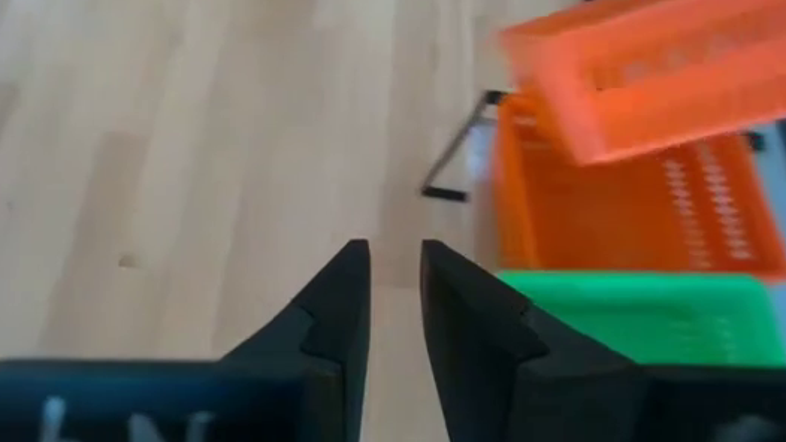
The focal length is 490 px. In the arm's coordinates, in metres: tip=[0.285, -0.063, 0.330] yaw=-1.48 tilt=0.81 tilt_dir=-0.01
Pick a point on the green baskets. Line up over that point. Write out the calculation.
Green baskets: pixel (644, 312)
Where the gripper would land: (315, 381)
Gap right in the picture ≈ 0.182 m
Gap up in the picture ≈ 0.026 m
Picture right, in the arm's axes = (cos(yaw), sin(yaw)) = (cos(-1.48), sin(-1.48)) = (0.091, -0.996)
Picture up, in the arm's axes = (-sin(yaw), cos(yaw)) = (0.996, 0.091)
Move = gap right · picture right + gap up · picture up = 0.182 · (0.091, -0.996) + 0.026 · (0.996, 0.091) = (0.042, -0.179) m
Target = tip + move = (0.285, -0.063) + (0.042, -0.179) = (0.327, -0.242) m
Length of the move = √(0.042² + (-0.179)²) = 0.184 m
Lined up already (within 0.02 m)? 0.184 ≥ 0.02, so no
